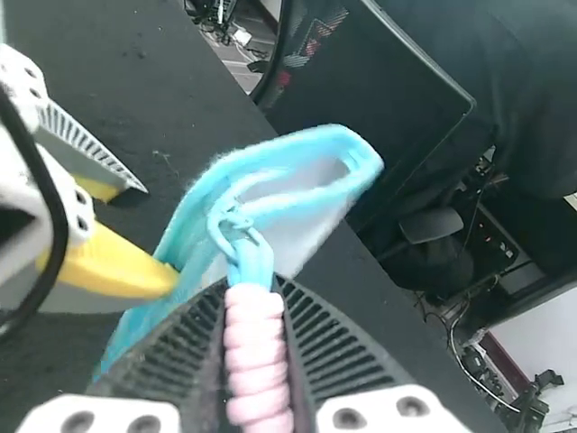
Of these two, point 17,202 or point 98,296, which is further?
point 98,296

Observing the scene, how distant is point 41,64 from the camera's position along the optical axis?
42.2 cm

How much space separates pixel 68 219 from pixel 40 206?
0.011m

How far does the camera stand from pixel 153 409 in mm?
73

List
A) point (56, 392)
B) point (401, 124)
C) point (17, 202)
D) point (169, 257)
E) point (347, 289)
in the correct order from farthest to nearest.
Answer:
1. point (401, 124)
2. point (347, 289)
3. point (56, 392)
4. point (169, 257)
5. point (17, 202)

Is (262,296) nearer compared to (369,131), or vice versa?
(262,296)

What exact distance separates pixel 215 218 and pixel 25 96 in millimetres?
82

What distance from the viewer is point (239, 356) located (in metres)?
0.104

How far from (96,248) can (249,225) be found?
2.05 inches

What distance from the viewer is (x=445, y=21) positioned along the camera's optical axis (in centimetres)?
66.1

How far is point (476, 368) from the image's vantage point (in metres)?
1.465

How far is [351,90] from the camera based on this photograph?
679mm

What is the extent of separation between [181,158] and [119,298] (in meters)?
0.310

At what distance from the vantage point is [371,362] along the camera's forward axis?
0.291 feet

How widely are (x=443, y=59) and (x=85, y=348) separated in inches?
25.94

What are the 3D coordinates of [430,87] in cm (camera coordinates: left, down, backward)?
(-21.4, -18.2, -59.4)

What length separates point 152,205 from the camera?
0.386 m

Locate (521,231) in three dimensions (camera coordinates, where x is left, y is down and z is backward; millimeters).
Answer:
(-783, 59, -1345)

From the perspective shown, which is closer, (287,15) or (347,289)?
(347,289)

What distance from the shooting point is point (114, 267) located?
0.473 feet

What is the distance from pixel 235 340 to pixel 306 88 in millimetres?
688

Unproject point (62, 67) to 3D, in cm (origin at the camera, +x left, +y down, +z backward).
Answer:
(23.2, -15.5, -43.4)

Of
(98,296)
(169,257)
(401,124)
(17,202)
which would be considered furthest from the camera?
(401,124)
